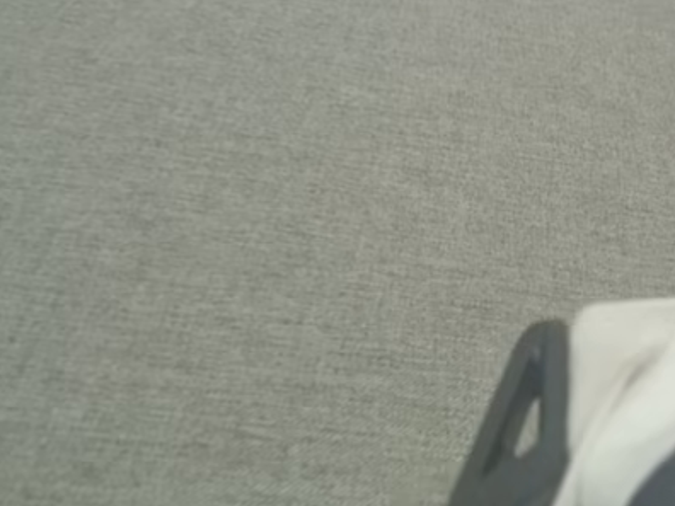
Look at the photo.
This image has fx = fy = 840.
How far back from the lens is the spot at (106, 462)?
approx. 17.9 centimeters

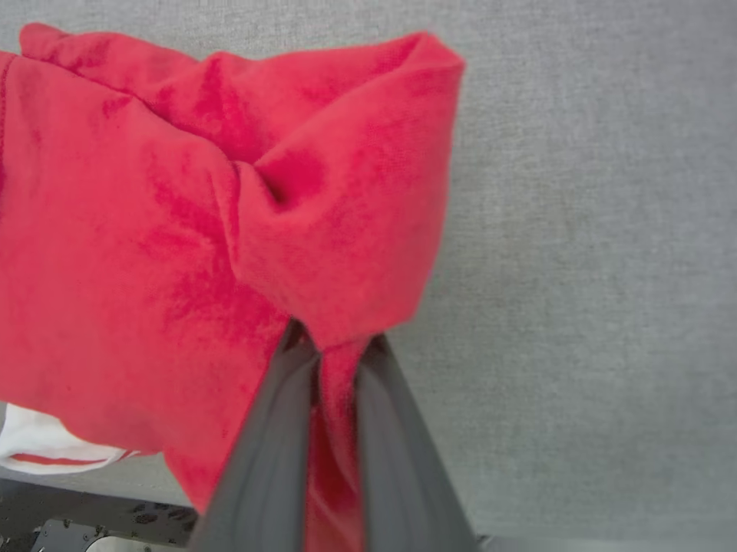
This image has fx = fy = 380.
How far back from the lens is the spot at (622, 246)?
approx. 15.0 centimeters

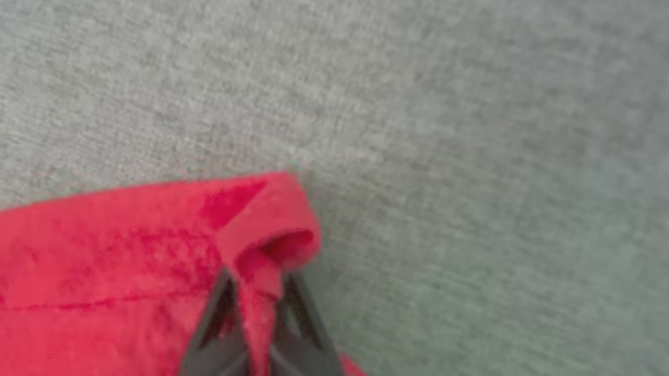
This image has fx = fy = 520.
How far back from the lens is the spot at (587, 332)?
approx. 9.6 centimeters

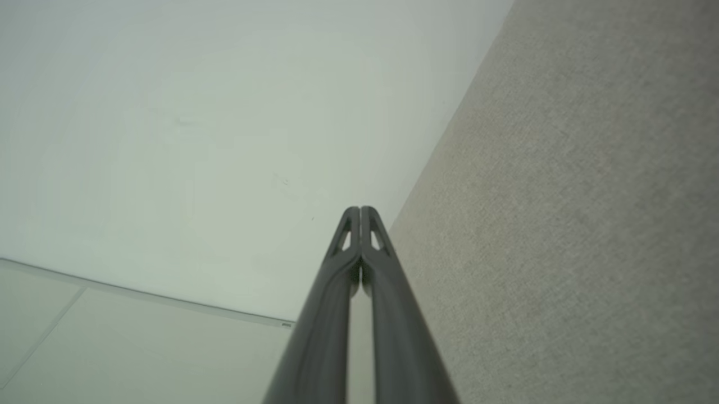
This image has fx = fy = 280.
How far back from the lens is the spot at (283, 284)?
approx. 91.9 centimeters

